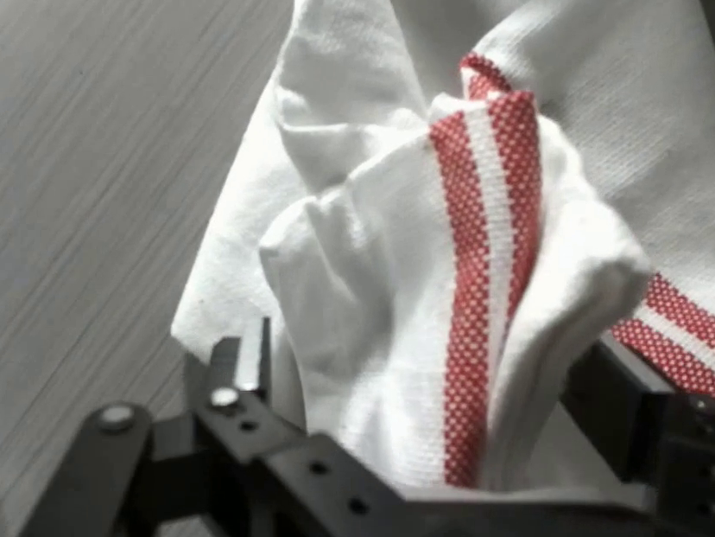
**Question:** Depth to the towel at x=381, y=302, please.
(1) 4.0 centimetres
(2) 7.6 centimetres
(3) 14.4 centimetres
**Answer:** 3

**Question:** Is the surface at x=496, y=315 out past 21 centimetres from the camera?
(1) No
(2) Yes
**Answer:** 1

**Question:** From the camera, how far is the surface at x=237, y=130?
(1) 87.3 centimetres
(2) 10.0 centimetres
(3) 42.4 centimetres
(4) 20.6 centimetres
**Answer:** 4

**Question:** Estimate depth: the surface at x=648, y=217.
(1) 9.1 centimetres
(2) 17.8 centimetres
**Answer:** 2

